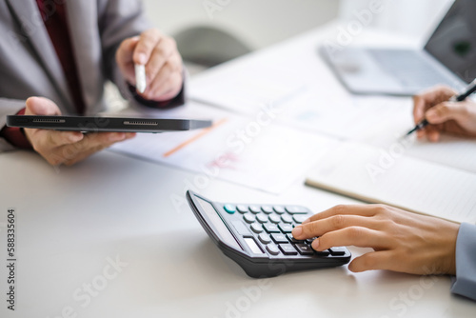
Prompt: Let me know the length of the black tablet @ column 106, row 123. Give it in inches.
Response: roughly 8.6 inches

